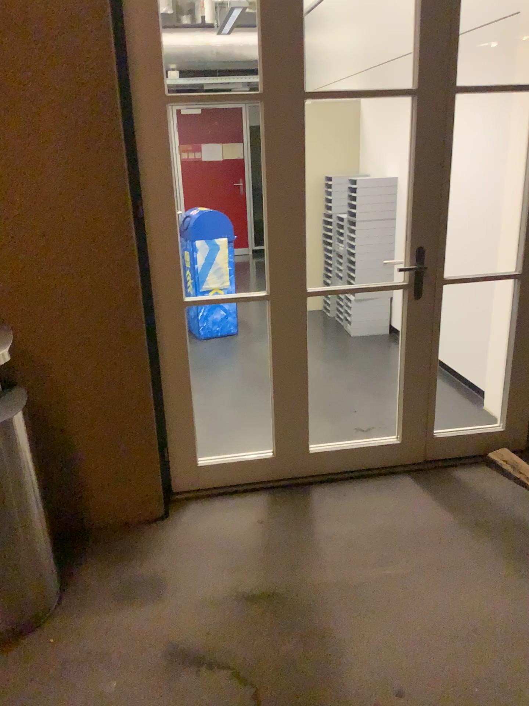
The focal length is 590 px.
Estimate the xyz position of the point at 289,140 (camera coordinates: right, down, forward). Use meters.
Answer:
(0.10, -0.80, 2.30)

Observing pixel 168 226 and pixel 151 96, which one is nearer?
pixel 151 96

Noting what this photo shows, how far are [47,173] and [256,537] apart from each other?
63.5 inches

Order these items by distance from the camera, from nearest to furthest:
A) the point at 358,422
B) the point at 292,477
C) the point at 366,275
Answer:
the point at 292,477
the point at 358,422
the point at 366,275

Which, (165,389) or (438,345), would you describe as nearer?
(165,389)

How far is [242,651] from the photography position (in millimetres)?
1859

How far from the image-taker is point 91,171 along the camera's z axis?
2.09 meters

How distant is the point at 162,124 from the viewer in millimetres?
2262

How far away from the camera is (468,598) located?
2.03 metres

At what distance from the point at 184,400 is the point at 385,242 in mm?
2571

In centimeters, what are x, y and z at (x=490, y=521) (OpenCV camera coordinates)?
(94, 72, 242)

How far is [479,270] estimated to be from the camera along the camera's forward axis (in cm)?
351

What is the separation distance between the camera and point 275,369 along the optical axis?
8.55 ft

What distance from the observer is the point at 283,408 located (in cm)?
269

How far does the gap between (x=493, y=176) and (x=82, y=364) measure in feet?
8.02

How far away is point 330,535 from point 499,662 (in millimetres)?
787

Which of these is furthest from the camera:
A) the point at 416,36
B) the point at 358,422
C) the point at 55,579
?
the point at 358,422

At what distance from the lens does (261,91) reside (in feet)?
7.43

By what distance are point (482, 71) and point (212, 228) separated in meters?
2.38

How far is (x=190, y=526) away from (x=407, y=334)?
50.6 inches

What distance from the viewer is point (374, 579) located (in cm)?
214

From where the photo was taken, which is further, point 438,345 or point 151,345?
point 438,345

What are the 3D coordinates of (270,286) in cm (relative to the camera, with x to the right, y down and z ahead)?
(3, -25, 249)
